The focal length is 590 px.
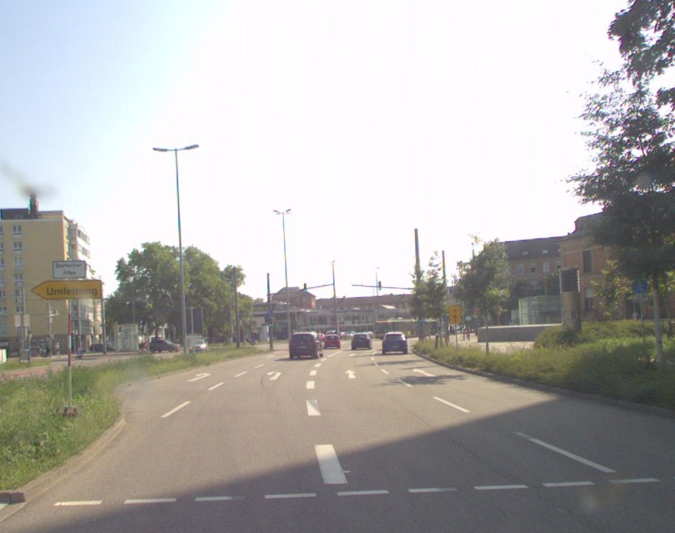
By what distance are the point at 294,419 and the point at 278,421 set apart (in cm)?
32

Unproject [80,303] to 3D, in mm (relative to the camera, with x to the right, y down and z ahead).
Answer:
(-4832, 685, 10679)

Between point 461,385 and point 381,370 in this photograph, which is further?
point 381,370

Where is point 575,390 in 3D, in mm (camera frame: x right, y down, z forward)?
(5417, 2881, 14007)

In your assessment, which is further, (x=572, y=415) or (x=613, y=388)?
(x=613, y=388)

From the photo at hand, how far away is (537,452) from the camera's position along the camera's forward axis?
744 cm

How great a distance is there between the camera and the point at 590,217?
46.7 feet

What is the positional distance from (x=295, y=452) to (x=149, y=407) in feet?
21.2

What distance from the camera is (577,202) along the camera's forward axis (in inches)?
534

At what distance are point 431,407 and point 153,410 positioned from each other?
5861 mm

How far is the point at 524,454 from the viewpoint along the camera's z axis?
7.40 metres

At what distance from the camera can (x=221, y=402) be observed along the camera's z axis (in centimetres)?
1396

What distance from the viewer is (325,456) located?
738 cm

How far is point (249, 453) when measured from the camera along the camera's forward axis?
750 centimetres

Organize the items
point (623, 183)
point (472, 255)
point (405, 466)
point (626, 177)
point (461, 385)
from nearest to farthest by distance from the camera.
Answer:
point (405, 466) → point (626, 177) → point (623, 183) → point (461, 385) → point (472, 255)

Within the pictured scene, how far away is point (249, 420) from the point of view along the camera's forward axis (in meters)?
10.6

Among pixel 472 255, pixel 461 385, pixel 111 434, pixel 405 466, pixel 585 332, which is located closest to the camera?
pixel 405 466

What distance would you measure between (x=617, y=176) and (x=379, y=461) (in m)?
7.64

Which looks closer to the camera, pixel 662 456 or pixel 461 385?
pixel 662 456

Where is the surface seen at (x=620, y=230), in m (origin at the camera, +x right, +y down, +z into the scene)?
(5.46, -0.64, 12.27)

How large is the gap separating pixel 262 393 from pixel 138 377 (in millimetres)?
6613

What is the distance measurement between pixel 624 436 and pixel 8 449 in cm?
828

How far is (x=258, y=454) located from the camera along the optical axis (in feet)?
24.7
